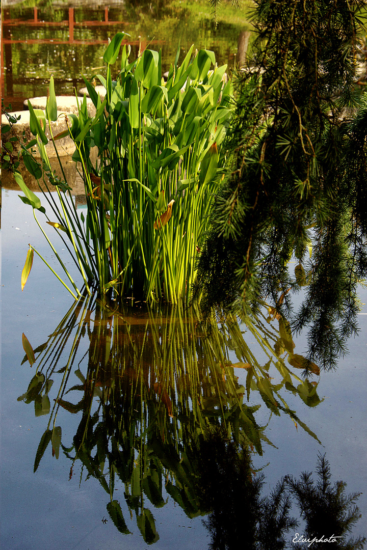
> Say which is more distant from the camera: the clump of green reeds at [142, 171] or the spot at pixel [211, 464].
The clump of green reeds at [142, 171]
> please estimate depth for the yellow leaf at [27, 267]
282.3 centimetres
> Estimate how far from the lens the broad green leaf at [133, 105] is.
259.9 centimetres
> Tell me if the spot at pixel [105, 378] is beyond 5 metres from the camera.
No
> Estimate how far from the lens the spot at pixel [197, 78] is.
279.6 centimetres
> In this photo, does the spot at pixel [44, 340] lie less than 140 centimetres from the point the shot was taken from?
No
